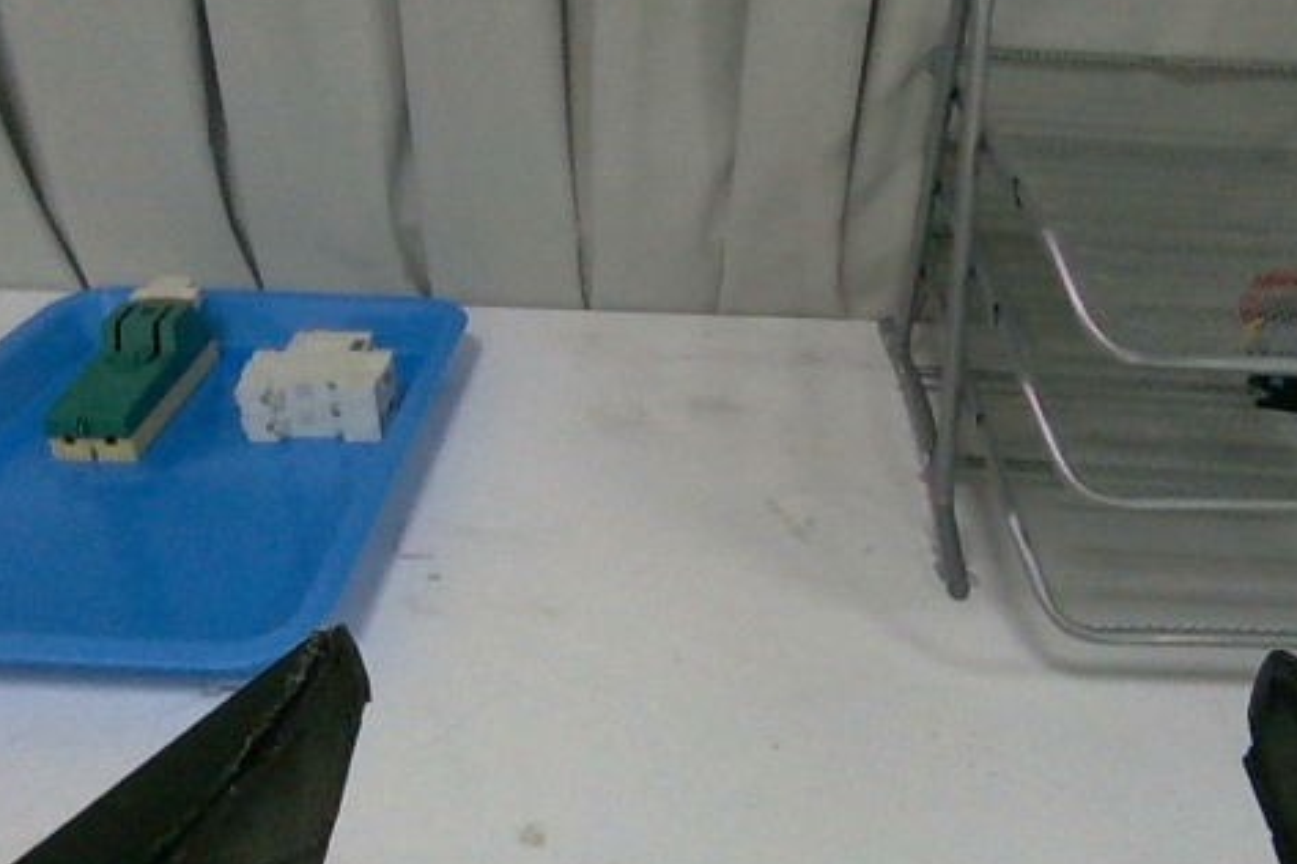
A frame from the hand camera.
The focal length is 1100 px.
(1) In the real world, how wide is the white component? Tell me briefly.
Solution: I'd estimate 85 mm.
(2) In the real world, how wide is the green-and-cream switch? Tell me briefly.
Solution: I'd estimate 58 mm.
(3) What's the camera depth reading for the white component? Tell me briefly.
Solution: Roughly 593 mm.
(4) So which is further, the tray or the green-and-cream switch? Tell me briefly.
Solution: The green-and-cream switch is the more distant one.
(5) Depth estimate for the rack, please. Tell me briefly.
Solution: 517 mm.
